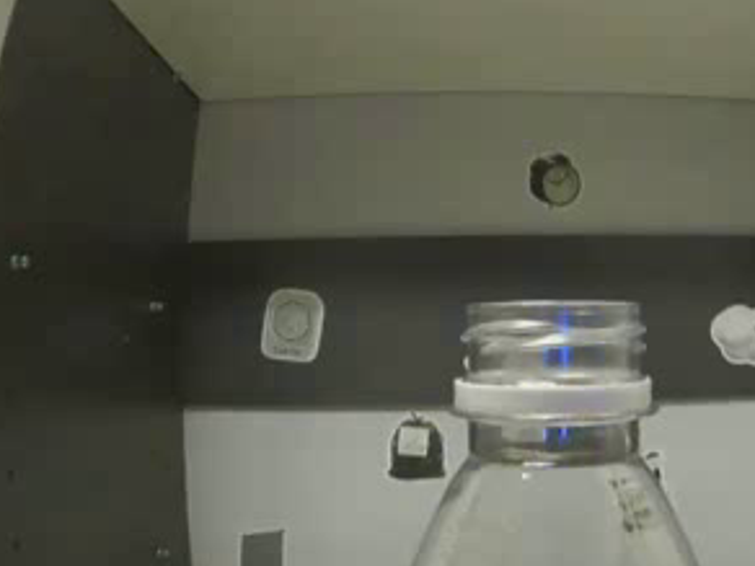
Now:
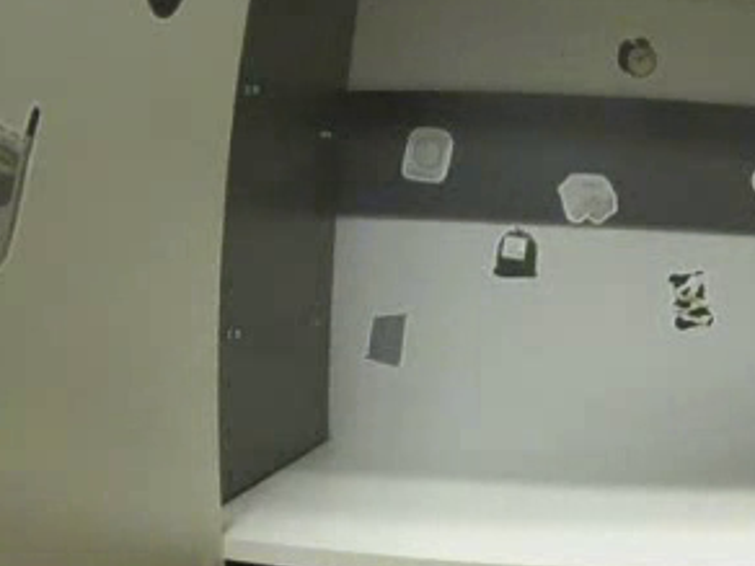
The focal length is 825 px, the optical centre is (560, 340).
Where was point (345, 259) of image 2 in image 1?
[198, 465]
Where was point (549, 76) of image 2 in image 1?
[444, 211]
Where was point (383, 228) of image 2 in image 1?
[244, 424]
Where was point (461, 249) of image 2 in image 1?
[345, 446]
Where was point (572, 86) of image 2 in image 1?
[475, 223]
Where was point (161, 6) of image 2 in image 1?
out of view
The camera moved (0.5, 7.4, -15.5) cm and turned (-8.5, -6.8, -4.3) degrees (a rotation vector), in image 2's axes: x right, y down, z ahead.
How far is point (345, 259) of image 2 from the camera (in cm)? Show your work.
In image 1: (198, 465)
Lens distortion: too large to triangulate
Depth by eye ~ 67.7 cm
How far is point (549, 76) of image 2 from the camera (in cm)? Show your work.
In image 1: (444, 211)
Lens distortion: too large to triangulate
Depth by eye ~ 66.6 cm
